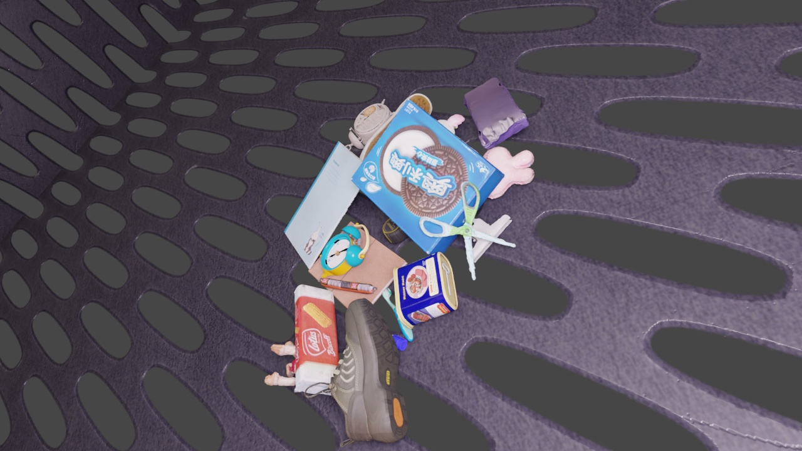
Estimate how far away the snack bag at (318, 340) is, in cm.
105.7
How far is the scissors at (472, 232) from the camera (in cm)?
99.3
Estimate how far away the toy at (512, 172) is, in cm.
106.0
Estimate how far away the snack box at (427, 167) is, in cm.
107.3
